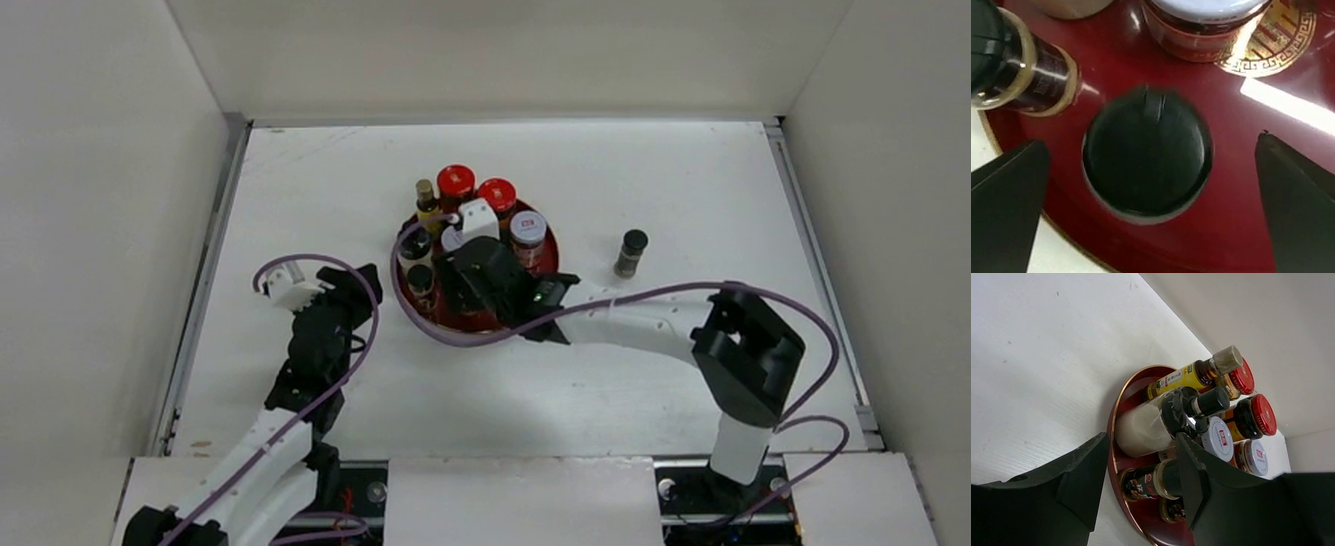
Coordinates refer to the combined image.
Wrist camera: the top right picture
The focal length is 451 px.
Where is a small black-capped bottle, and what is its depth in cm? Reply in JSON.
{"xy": [1147, 152], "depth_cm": 13.6}
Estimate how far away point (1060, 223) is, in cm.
21.9
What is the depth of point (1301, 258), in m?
0.103
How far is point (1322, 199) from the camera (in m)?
0.090
